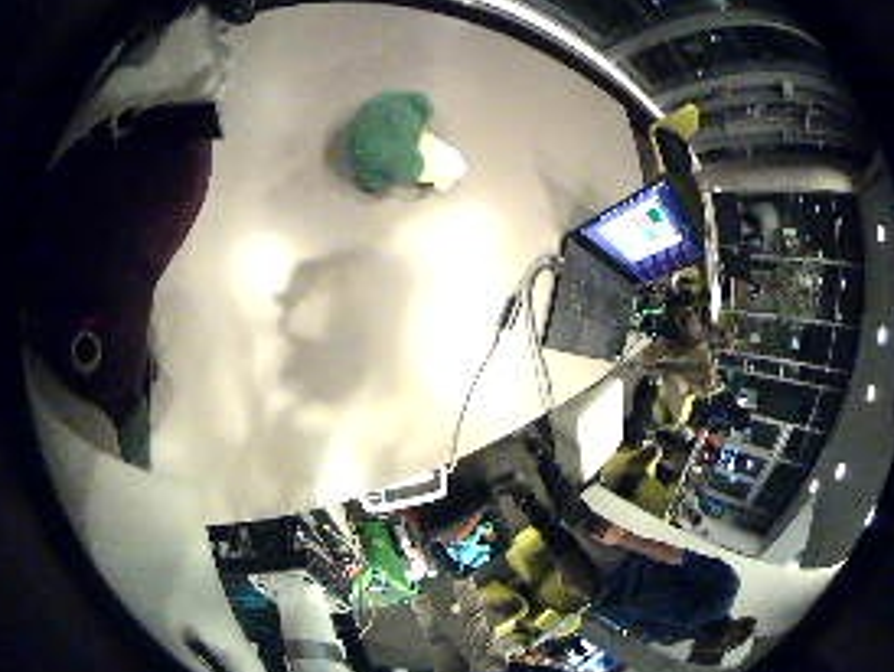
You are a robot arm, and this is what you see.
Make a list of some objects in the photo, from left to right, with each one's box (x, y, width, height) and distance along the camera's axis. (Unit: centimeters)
- green plush toy: [346, 91, 88, 101]; 22.4 cm
- white power strip: [359, 466, 88, 49]; 98.2 cm
- black laptop: [542, 176, 163, 183]; 43.3 cm
- yellow chair: [600, 444, 75, 71]; 152.7 cm

